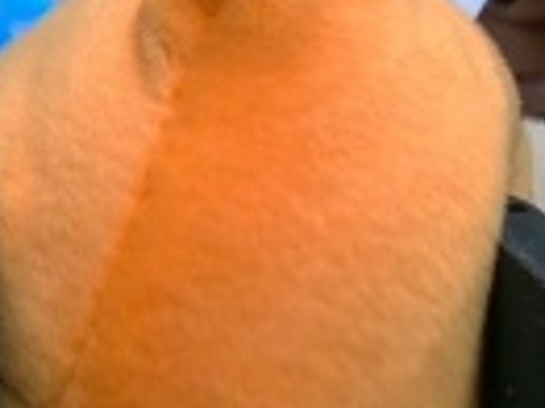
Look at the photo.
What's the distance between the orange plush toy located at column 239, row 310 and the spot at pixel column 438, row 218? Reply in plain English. Roughly 0.8 inches in a straight line.
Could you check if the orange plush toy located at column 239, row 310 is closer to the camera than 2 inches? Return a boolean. False
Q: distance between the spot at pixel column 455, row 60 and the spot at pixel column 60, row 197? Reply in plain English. Around 1.6 inches.
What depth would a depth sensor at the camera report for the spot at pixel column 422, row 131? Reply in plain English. It's 3.3 inches away.
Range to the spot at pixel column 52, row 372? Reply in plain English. About 3.0 inches.
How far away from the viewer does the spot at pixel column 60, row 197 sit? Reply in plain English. 3.2 inches, roughly.
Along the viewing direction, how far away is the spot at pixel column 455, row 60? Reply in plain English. The spot at pixel column 455, row 60 sits about 3.5 inches away.
